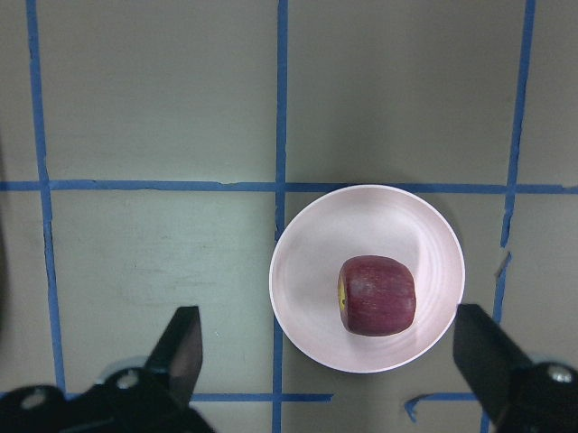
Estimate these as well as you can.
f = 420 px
Moving straight along its axis, the tool tip reaches the level of the plate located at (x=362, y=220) after 0.282 metres.
For the fingers to line up with the apple, the hand should shift 0.054 metres right.
Along the tool axis, the apple sits beyond the tool tip by 0.205 metres.
Centering the tool tip on the plate calls for a sideways translation of 0.051 metres right.
